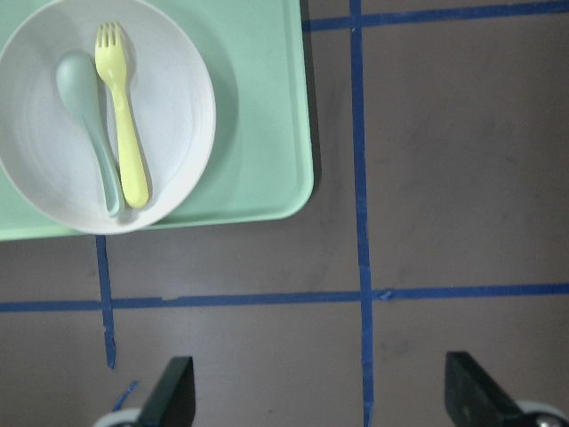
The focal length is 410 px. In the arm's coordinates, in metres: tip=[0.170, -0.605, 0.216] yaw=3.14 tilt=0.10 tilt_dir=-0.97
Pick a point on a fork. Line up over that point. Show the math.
Fork: pixel (109, 51)
Spot straight below the gripper: (316, 273)
Gap right in the image ≈ -0.170 m
Gap up in the image ≈ 0.197 m
Image right, in the arm's axes = (cos(yaw), sin(yaw)) = (cos(3.14), sin(3.14)) = (-1.000, 0.002)
Image up, in the arm's axes = (-sin(yaw), cos(yaw)) = (-0.002, -1.000)
Move = gap right × image right + gap up × image up = -0.170 × (-1.000, 0.002) + 0.197 × (-0.002, -1.000) = (0.170, -0.197) m
Target = tip + move = (0.170, -0.605) + (0.170, -0.197) = (0.340, -0.802) m
Length of the move = √(0.170² + (-0.197)²) = 0.260 m
Lined up before the move (within 0.02 m)? 0.260 ≥ 0.02, so no
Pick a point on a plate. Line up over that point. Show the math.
Plate: pixel (48, 159)
Spot straight below the gripper: (316, 273)
Gap right in the image ≈ -0.245 m
Gap up in the image ≈ 0.111 m
Image right, in the arm's axes = (cos(yaw), sin(yaw)) = (cos(3.14), sin(3.14)) = (-1.000, 0.002)
Image up, in the arm's axes = (-sin(yaw), cos(yaw)) = (-0.002, -1.000)
Move = gap right × image right + gap up × image up = -0.245 × (-1.000, 0.002) + 0.111 × (-0.002, -1.000) = (0.245, -0.111) m
Target = tip + move = (0.170, -0.605) + (0.245, -0.111) = (0.415, -0.716) m
Length of the move = √(0.245² + (-0.111)²) = 0.269 m
Lined up before the move (within 0.02 m)? 0.269 ≥ 0.02, so no
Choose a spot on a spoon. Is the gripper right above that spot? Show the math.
Spoon: pixel (76, 76)
Spot straight below the gripper: (316, 273)
Gap right in the image ≈ -0.201 m
Gap up in the image ≈ 0.178 m
Image right, in the arm's axes = (cos(yaw), sin(yaw)) = (cos(3.14), sin(3.14)) = (-1.000, 0.002)
Image up, in the arm's axes = (-sin(yaw), cos(yaw)) = (-0.002, -1.000)
Move = gap right × image right + gap up × image up = -0.201 × (-1.000, 0.002) + 0.178 × (-0.002, -1.000) = (0.201, -0.178) m
Target = tip + move = (0.170, -0.605) + (0.201, -0.178) = (0.371, -0.783) m
Length of the move = √(0.201² + (-0.178)²) = 0.268 m
Lined up (within 0.02 m)? 0.268 ≥ 0.02, so no
